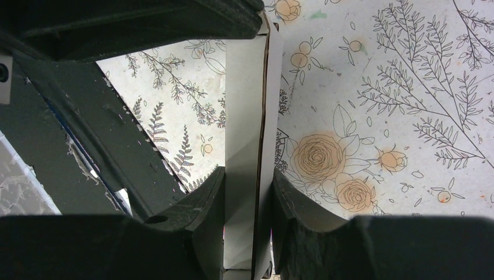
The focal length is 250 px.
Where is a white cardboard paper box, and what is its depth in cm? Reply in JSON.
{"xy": [254, 55], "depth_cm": 11.2}
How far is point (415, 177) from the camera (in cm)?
19.1
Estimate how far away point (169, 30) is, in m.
0.097
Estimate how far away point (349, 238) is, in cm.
3.7
